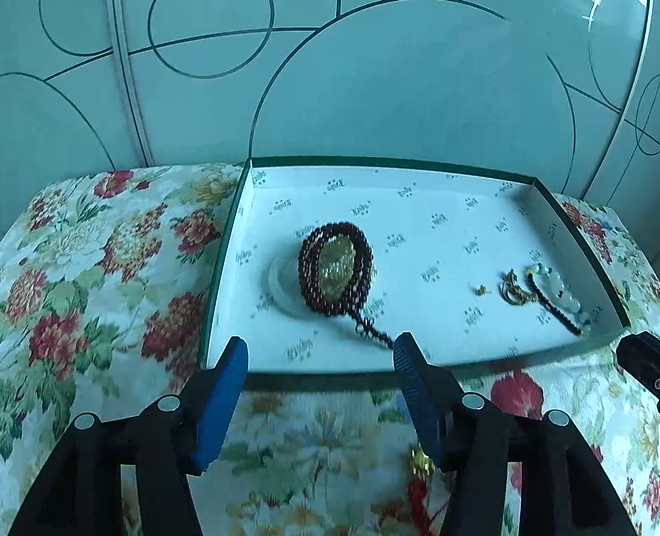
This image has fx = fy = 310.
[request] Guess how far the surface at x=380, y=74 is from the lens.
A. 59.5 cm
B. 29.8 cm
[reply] B
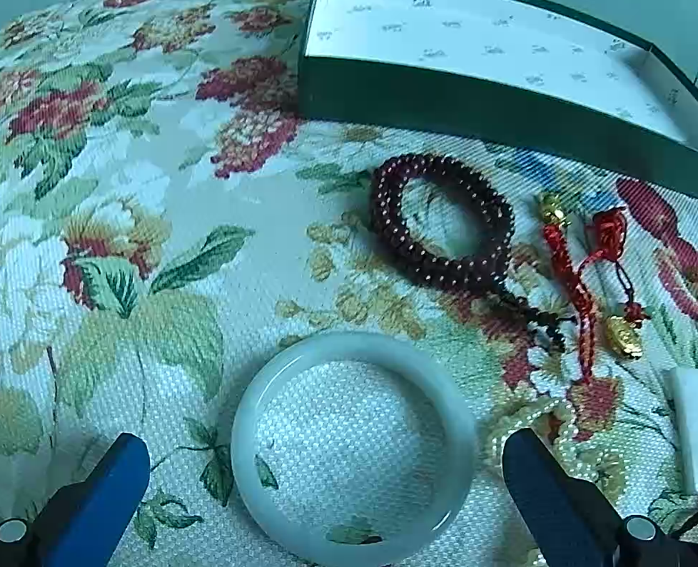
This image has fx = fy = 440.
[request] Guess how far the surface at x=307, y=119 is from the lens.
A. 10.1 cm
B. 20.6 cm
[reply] B
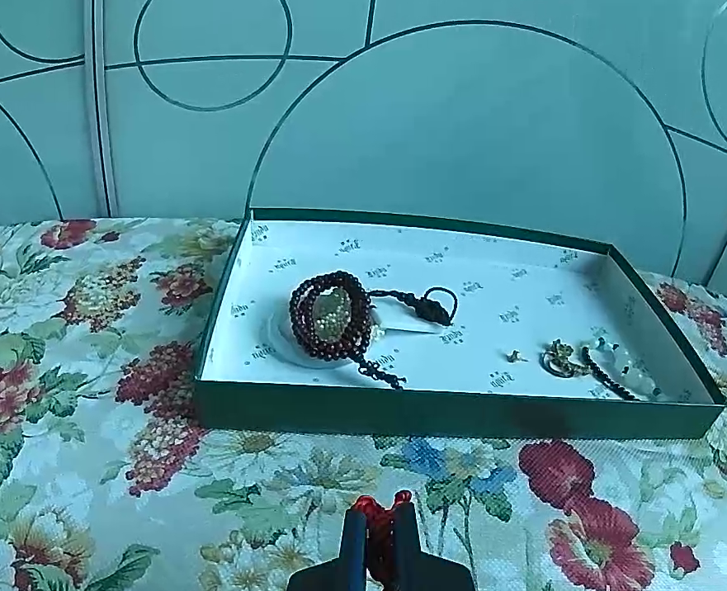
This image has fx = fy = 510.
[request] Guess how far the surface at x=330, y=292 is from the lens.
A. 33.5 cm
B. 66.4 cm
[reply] A
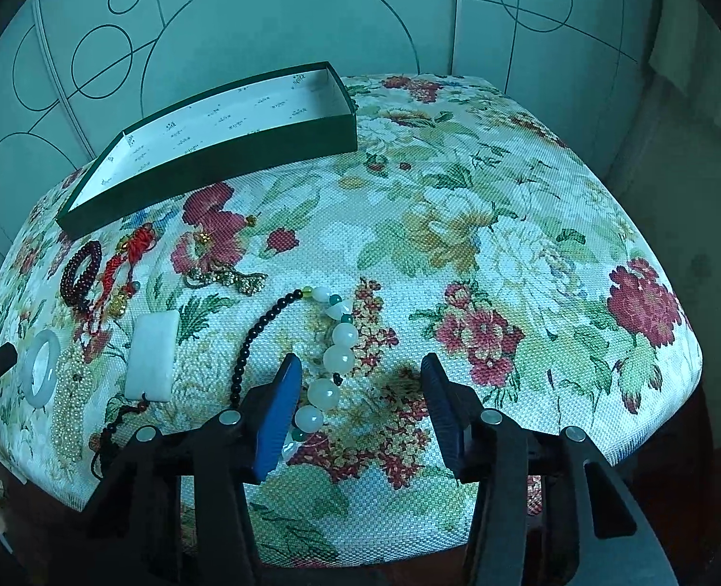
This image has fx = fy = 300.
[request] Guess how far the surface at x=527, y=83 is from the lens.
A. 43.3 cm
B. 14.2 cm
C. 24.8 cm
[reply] A
